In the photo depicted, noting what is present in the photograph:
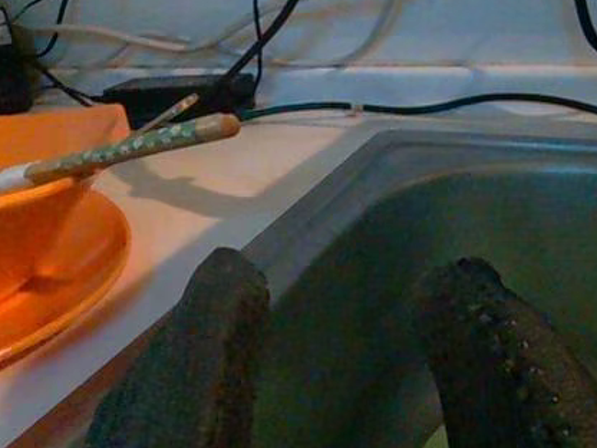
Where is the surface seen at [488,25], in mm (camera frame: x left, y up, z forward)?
(-143, 150, 429)

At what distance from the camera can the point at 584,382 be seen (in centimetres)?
6.6

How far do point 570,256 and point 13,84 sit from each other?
56.3 centimetres

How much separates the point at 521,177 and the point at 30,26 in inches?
21.49

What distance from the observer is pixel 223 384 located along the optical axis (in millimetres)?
68

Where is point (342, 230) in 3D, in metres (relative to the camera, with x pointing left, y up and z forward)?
(-0.023, -0.004, 0.306)

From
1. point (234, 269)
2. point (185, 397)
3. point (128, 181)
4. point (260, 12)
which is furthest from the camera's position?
point (260, 12)

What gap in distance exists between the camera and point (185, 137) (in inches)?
7.17

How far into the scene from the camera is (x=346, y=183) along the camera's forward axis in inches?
14.07

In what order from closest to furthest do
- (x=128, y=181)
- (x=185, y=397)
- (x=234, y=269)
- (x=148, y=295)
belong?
(x=185, y=397), (x=234, y=269), (x=148, y=295), (x=128, y=181)

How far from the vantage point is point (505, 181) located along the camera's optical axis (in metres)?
0.361

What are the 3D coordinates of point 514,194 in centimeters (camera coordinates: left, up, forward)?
(-13.8, 1.9, 36.1)

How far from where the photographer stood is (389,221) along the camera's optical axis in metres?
0.335

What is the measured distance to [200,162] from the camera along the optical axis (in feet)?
1.371

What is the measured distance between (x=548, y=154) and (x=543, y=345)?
33.0cm

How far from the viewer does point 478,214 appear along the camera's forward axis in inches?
14.30

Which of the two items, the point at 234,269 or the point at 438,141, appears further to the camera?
the point at 438,141

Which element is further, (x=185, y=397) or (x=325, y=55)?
(x=325, y=55)

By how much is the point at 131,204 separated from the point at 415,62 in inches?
10.18

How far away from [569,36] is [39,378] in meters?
0.401

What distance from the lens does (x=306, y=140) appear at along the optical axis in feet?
1.453

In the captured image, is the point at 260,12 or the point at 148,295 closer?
the point at 148,295

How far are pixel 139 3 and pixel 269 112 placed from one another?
17.8 centimetres
